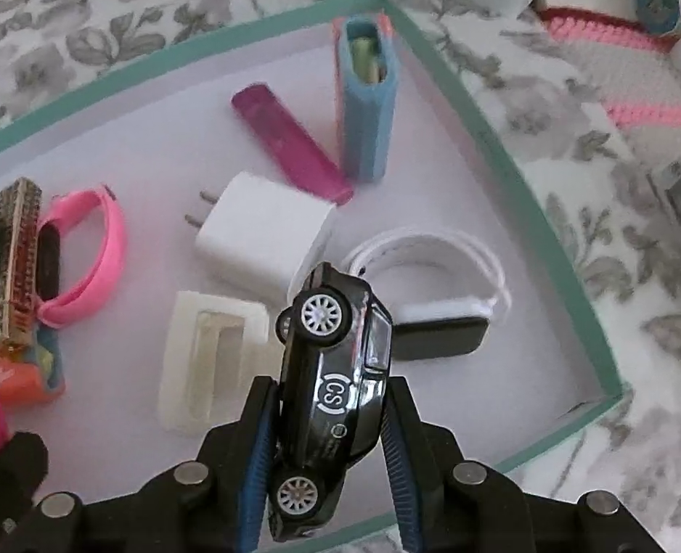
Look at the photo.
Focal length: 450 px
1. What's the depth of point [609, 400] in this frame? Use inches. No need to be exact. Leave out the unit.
6
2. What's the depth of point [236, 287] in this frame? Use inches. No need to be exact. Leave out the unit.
7
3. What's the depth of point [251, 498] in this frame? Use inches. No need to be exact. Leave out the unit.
3
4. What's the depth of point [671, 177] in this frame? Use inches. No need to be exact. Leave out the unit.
8
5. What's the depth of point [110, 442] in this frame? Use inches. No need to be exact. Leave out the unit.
6
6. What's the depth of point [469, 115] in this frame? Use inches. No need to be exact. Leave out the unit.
7
